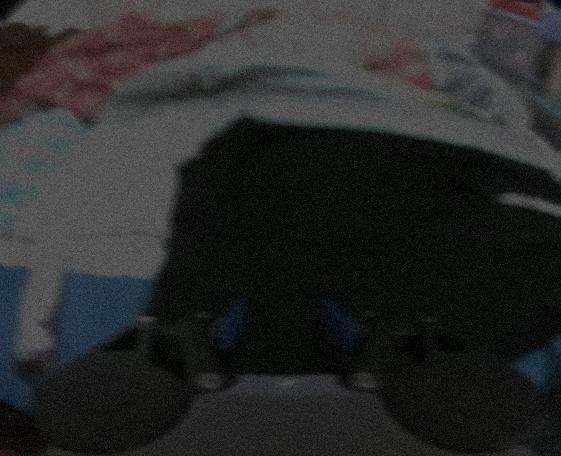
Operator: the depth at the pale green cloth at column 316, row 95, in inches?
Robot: I'd say 21.3 in.
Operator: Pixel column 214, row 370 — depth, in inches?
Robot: It's about 2.5 in away.
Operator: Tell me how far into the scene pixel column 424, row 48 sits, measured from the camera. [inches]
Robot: Around 22.0 in.
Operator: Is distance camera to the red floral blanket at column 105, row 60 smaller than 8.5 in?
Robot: No
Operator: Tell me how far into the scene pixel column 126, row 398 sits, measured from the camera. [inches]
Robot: Approximately 1.8 in.
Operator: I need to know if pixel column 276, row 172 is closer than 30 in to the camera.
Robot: Yes
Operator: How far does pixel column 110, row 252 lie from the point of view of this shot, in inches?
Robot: Looks like 9.5 in.
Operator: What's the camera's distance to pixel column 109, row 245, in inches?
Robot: Roughly 9.8 in from the viewpoint.
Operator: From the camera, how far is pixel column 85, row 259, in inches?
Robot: 9.4 in from the camera.
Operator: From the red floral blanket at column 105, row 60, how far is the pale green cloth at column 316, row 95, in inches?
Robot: Around 26.0 in, point to point.
